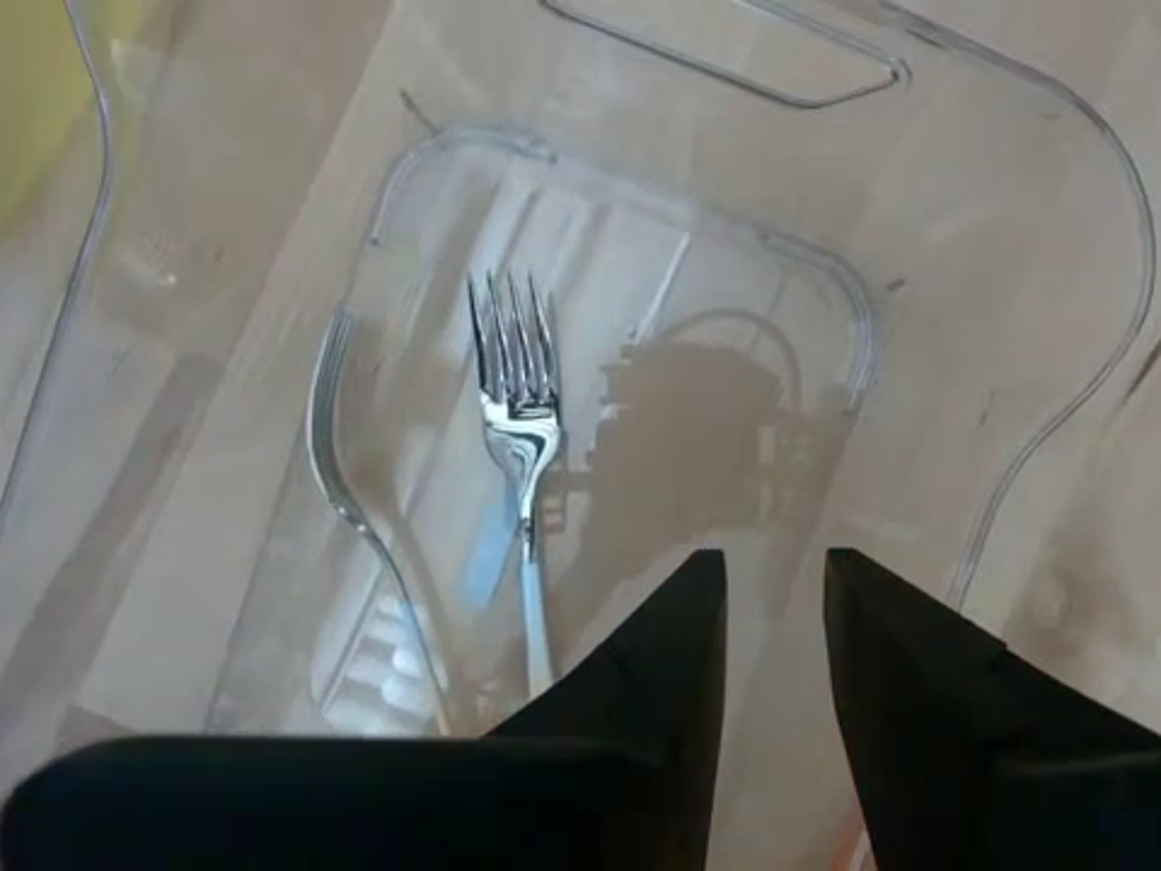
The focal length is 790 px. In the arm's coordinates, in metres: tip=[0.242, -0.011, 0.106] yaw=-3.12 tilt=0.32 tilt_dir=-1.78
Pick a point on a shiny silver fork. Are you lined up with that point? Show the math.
Shiny silver fork: at (513, 424)
Where the gripper would land: (706, 494)
Gap right in the picture ~ -0.055 m
Gap up in the picture ~ 0.021 m
Picture right, in the arm's axes = (cos(yaw), sin(yaw)) = (cos(-3.12), sin(-3.12)) = (-1.000, -0.022)
Picture up, in the arm's axes = (-sin(yaw), cos(yaw)) = (0.022, -1.000)
Move = gap right * picture right + gap up * picture up = -0.055 * (-1.000, -0.022) + 0.021 * (0.022, -1.000) = (0.055, -0.020) m
Goal = tip + move = (0.242, -0.011) + (0.055, -0.020) = (0.297, -0.031) m
Length of the move = sqrt(0.055**2 + (-0.020)**2) = 0.059 m
Lined up (within 0.02 m)? 0.059 >= 0.02, so no
